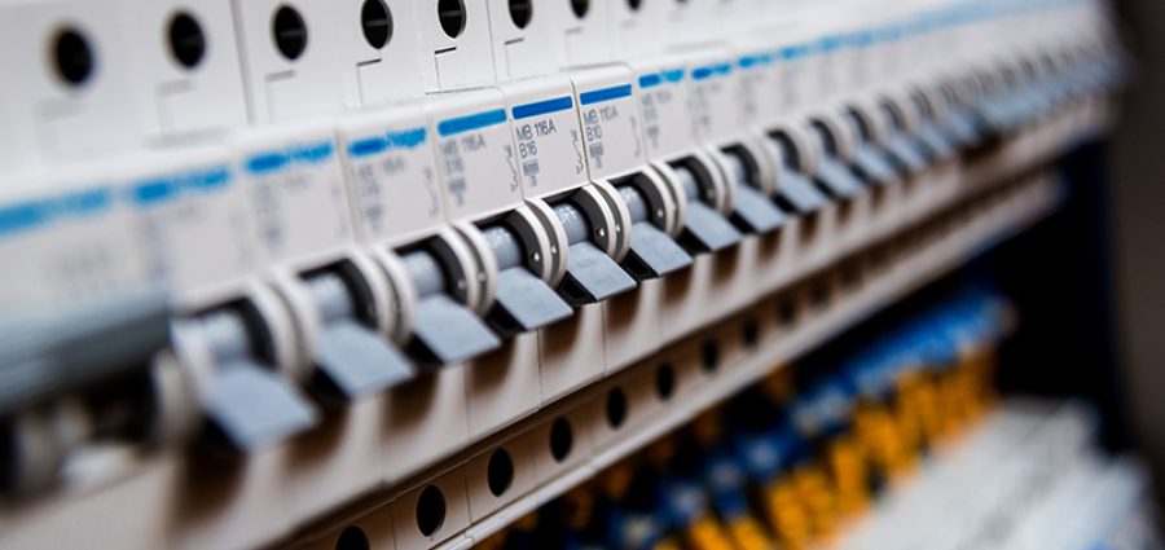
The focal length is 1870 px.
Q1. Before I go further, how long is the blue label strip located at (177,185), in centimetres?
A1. about 1.4 cm

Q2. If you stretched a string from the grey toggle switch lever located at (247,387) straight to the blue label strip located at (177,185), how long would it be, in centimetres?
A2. about 2.9 cm

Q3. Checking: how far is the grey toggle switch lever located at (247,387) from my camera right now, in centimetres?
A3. about 25.8 cm

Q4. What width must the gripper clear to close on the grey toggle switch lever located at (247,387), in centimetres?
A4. about 1.1 cm

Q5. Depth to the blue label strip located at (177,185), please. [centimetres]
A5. about 25.6 cm

